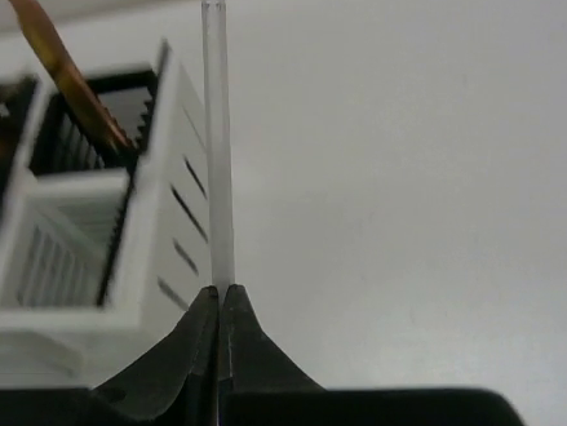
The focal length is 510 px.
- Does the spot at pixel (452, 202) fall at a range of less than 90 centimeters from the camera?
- yes
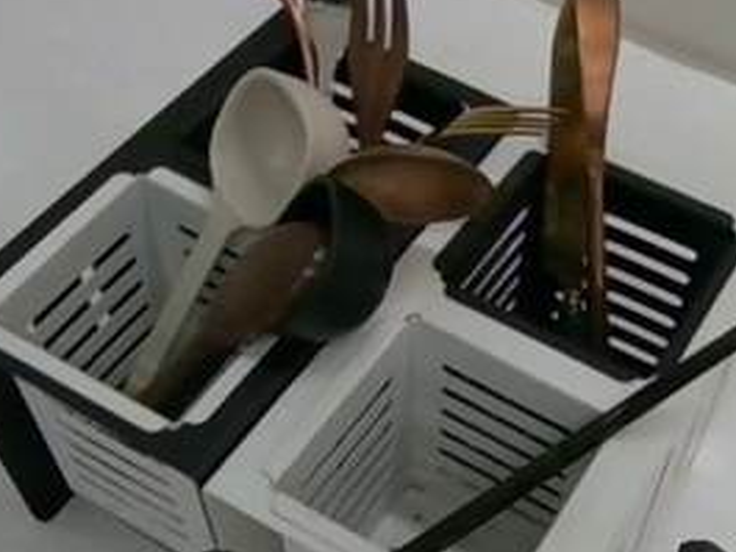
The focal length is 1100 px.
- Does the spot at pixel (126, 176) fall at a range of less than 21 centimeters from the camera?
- no
